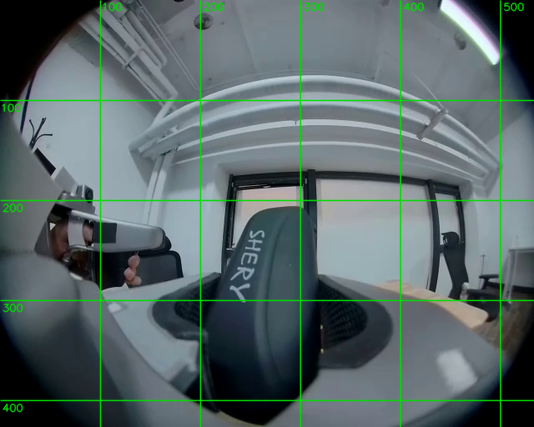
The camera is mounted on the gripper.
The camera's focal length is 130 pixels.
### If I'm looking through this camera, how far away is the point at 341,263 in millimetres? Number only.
1088

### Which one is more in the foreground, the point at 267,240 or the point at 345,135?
point at 267,240

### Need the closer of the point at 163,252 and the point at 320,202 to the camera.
point at 163,252

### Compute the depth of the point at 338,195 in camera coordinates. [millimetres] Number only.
1216

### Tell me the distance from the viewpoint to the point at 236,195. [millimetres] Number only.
1440

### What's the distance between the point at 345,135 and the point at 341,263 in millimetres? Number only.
1231

